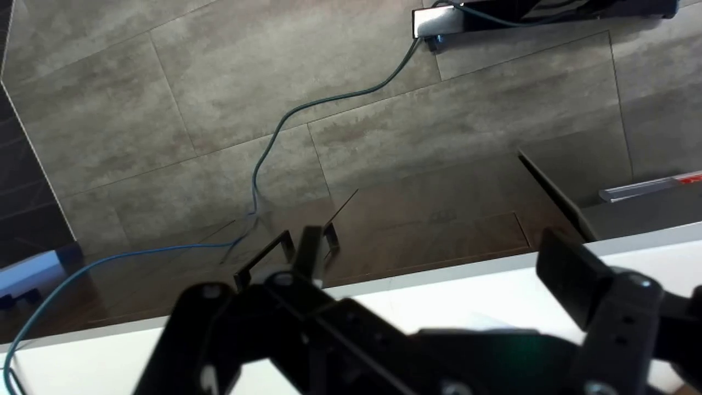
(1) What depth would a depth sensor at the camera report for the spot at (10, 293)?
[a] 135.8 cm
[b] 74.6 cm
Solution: a
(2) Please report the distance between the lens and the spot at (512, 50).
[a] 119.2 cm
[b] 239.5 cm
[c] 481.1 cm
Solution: a
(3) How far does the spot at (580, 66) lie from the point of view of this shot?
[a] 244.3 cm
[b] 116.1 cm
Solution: b
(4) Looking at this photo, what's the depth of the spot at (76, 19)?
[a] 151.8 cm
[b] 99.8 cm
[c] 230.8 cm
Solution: a
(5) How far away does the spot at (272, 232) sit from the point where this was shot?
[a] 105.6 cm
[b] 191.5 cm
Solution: a
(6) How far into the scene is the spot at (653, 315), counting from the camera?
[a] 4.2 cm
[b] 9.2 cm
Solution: b
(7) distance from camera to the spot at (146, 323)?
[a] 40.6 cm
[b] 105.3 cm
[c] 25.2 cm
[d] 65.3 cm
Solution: d
